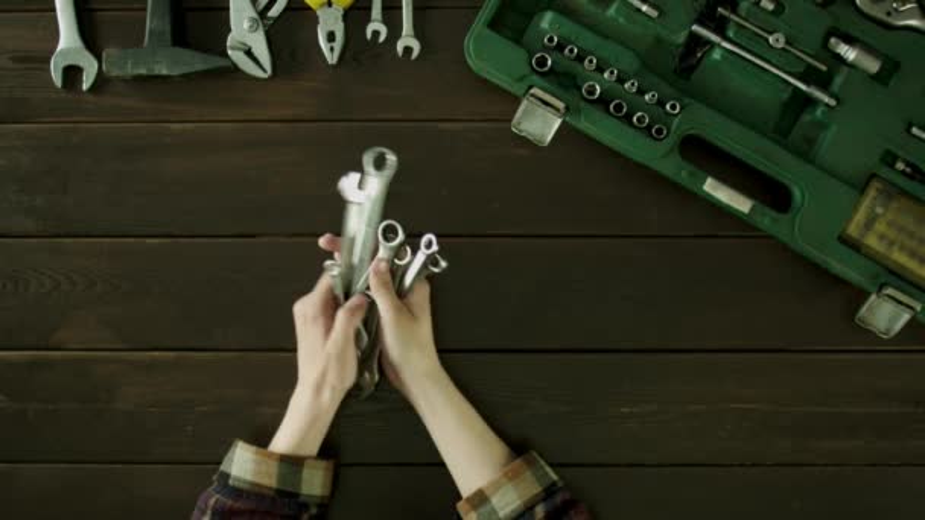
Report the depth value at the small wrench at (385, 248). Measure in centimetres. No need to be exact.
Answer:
about 97 cm
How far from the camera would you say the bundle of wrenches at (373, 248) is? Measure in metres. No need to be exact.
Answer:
about 1.00 m
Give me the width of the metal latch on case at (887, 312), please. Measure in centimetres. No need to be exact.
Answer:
about 5 cm
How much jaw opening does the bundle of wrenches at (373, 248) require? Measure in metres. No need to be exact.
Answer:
about 0.11 m
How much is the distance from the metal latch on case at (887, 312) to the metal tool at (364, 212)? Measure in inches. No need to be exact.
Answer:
about 21 in
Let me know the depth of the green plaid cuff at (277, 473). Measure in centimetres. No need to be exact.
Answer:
about 102 cm
